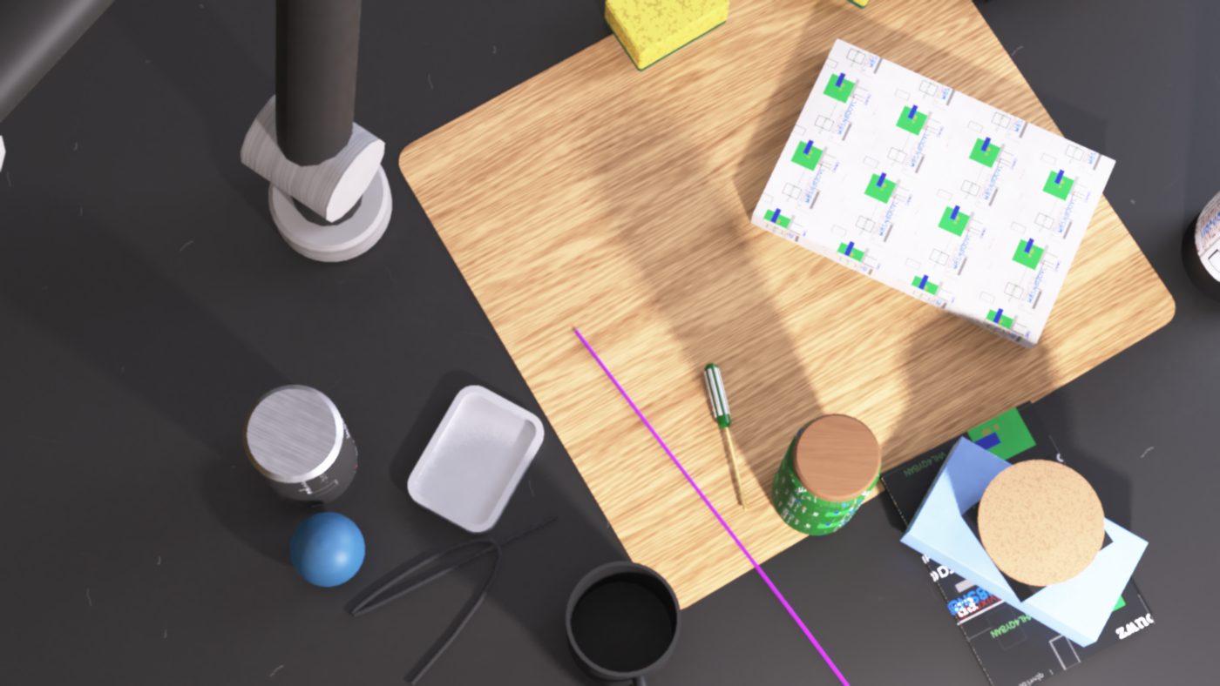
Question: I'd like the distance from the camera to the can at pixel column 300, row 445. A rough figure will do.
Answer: 1.5 metres.

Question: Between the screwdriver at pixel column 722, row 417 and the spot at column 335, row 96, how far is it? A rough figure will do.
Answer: 0.4 metres.

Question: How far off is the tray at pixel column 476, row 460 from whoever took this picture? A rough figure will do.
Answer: 1.6 metres.

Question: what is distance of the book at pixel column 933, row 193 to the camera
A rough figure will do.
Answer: 1.7 metres.

